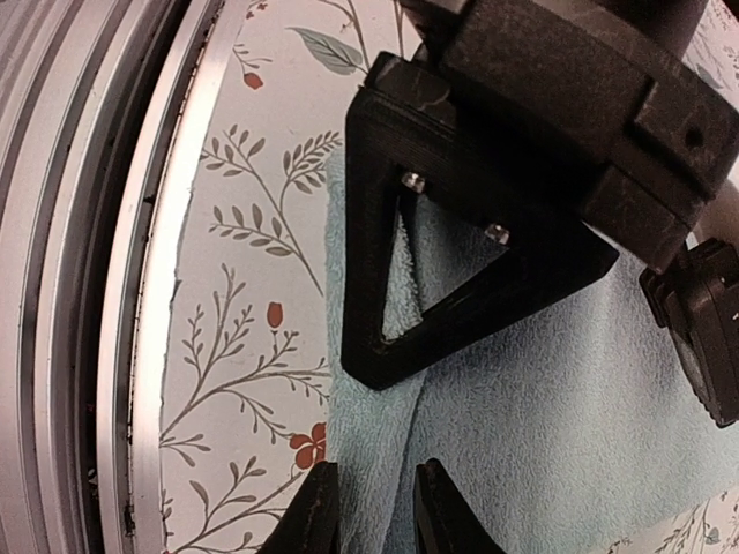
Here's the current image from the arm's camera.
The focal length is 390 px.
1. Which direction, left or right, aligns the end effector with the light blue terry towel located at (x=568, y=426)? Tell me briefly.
Confirmed: right.
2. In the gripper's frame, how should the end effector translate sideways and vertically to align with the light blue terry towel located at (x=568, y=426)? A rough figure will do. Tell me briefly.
Move 74 millimetres right and 20 millimetres down.
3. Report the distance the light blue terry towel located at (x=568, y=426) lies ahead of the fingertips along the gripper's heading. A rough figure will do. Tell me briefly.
Roughly 30 millimetres ahead of the tips.
